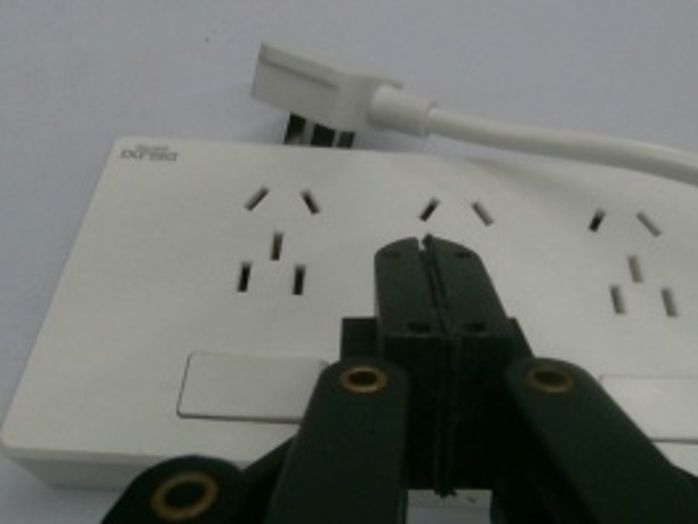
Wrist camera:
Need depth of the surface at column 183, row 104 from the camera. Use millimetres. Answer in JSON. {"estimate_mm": 202}
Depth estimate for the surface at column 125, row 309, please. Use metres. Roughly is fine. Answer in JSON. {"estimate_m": 0.13}
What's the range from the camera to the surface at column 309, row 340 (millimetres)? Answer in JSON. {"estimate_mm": 126}
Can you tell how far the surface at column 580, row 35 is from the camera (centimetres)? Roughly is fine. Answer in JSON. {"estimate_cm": 23}
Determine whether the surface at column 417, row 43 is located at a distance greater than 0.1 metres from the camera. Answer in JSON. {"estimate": true}
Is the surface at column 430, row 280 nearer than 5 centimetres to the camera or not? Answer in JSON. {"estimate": false}
